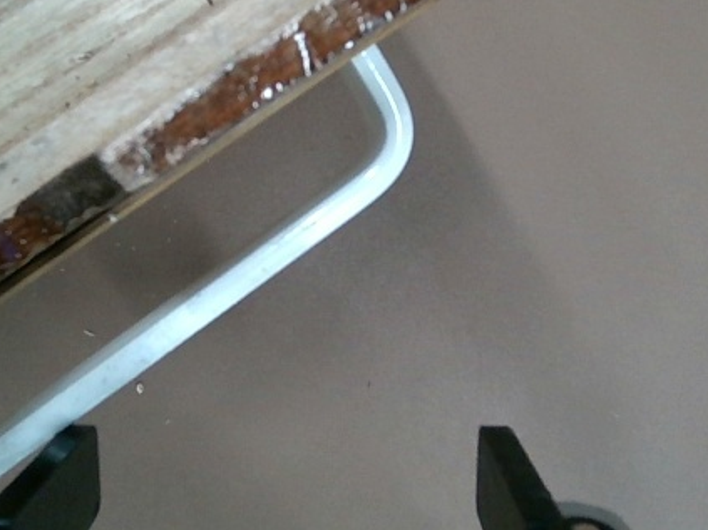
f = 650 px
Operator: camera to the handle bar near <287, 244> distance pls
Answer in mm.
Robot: 147mm.
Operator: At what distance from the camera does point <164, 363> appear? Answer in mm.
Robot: 281mm.
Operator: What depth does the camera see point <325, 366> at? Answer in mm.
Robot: 301mm.
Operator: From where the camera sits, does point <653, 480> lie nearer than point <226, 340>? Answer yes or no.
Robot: No.
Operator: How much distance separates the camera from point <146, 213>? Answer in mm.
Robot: 271mm.
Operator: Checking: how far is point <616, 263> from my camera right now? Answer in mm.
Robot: 336mm.
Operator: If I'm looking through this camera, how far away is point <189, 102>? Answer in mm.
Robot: 96mm.
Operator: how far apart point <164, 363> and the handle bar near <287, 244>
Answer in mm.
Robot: 157mm.
